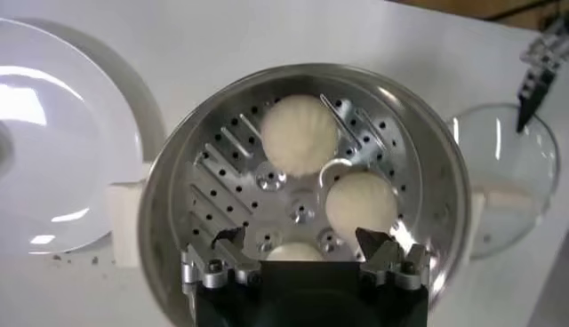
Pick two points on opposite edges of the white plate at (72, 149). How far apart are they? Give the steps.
True size: about 29.7 cm
Edge pixels: (71, 46), (71, 249)
Size in pixels = 249 - 46 = 203 px
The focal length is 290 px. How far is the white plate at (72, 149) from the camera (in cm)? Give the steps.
Distance = focal length * true size / size in pixels = 290 * 29.7 / 203 = 42.4 cm
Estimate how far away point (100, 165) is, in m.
0.42
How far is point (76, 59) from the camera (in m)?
0.37
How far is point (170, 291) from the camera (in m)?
0.28
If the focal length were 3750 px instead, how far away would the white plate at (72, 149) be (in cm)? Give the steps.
Distance = focal length * true size / size in pixels = 3750 * 29.7 / 203 = 548.6 cm
